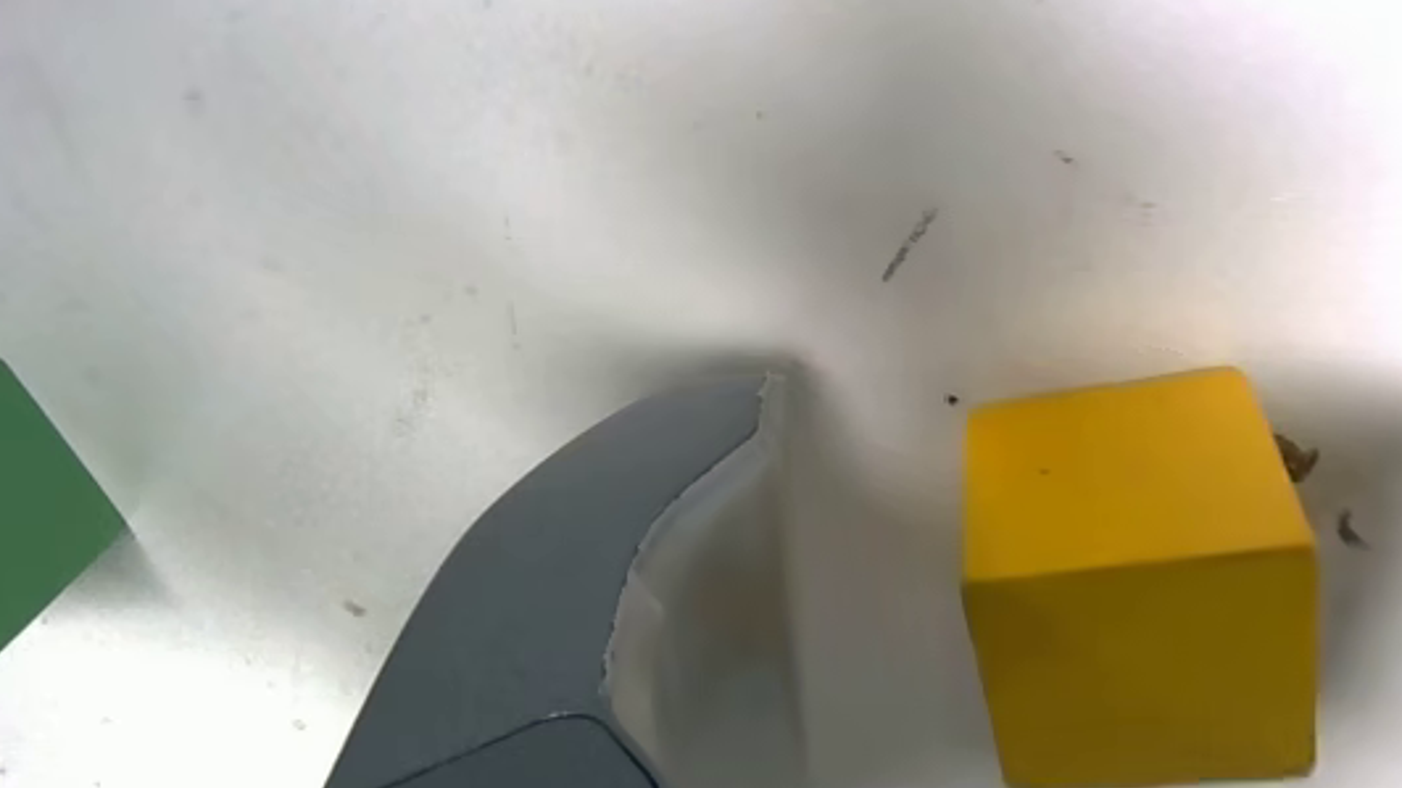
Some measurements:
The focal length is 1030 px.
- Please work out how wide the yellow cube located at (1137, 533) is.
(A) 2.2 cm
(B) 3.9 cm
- B
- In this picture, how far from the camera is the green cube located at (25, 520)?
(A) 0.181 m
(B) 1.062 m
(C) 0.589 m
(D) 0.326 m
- A
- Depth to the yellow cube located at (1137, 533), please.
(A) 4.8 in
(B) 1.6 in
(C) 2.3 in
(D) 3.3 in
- A
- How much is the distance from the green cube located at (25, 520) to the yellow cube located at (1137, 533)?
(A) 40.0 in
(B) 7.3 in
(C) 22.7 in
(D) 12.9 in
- B
